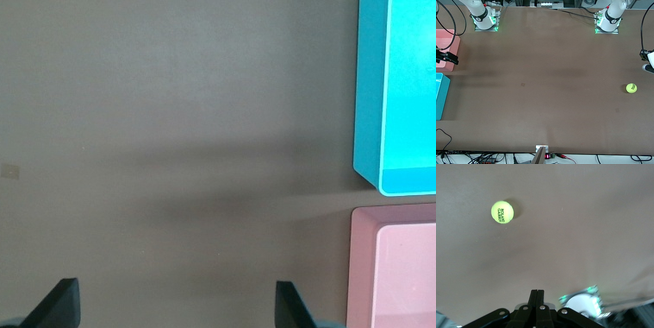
est. distance the blue bin at column 369, row 89 to point column 78, row 107 - 42.4 centimetres
point column 291, row 49 distance from point column 282, row 95 - 6.9 centimetres
nearer of the blue bin at column 369, row 89 and point column 260, row 301 - the blue bin at column 369, row 89
camera range to point column 355, row 287 - 55.3 centimetres
spatial distance point column 42, row 74 to point column 355, row 287 - 60.0 centimetres
